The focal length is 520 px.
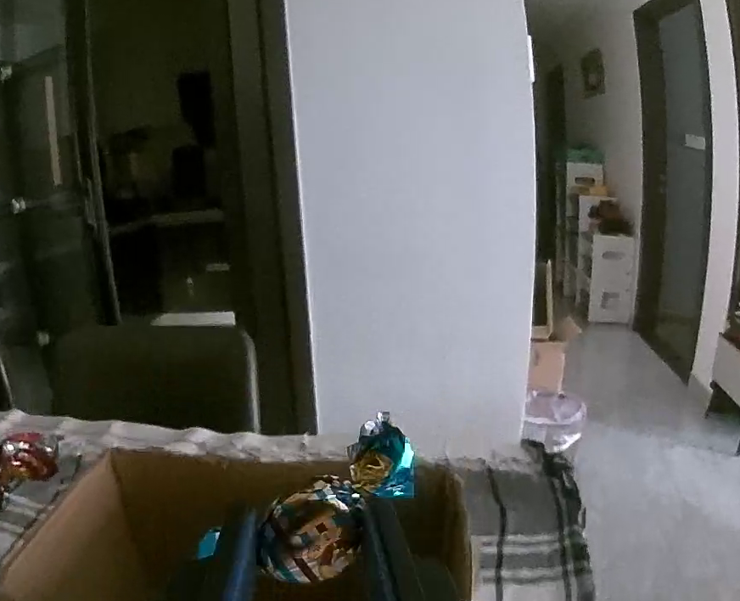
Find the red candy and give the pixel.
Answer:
(22, 458)

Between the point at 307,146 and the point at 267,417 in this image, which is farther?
the point at 267,417

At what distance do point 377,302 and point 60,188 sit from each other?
3.685 ft

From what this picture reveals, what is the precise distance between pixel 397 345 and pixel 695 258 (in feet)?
6.594

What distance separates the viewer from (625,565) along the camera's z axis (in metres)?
1.237

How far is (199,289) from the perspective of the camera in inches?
63.95

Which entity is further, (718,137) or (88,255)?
(718,137)

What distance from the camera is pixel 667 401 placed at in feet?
7.181

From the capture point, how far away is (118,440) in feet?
2.001

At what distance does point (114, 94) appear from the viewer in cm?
143.7

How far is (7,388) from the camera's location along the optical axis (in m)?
1.749

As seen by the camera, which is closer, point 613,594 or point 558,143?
point 613,594

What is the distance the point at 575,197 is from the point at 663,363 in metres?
1.479

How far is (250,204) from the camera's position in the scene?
4.899 ft

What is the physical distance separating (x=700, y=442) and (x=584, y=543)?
1898 millimetres

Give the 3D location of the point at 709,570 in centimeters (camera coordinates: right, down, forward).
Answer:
(104.5, 73.6, 116.2)

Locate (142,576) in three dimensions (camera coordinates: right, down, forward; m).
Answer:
(-0.171, 0.208, 0.331)

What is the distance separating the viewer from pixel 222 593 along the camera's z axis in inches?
2.89

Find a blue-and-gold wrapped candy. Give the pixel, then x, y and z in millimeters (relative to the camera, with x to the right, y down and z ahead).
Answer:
(312, 539), at (-12, 52, 105)
